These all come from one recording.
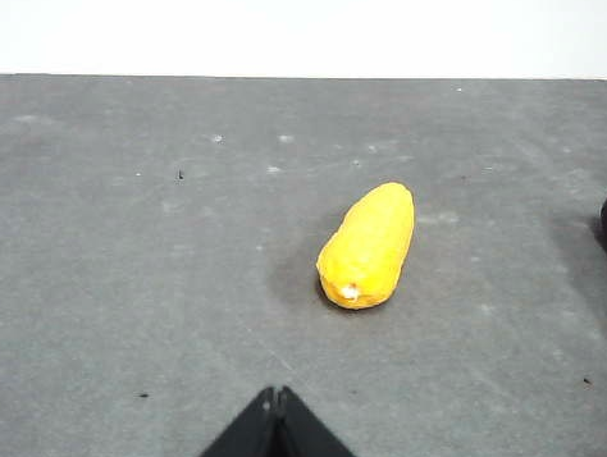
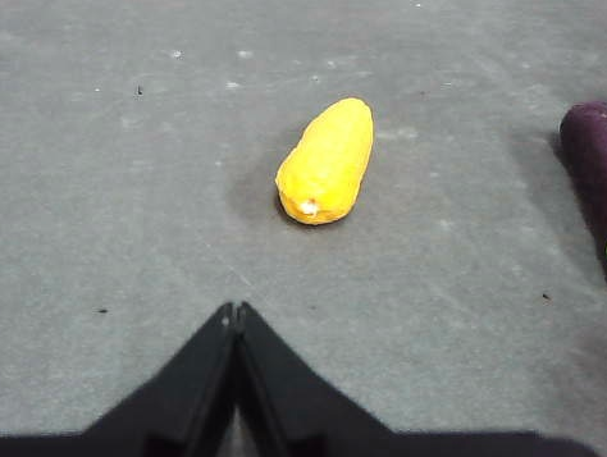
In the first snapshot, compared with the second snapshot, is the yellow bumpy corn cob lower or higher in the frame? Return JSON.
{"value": "lower"}
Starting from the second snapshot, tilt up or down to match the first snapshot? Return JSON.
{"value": "up"}
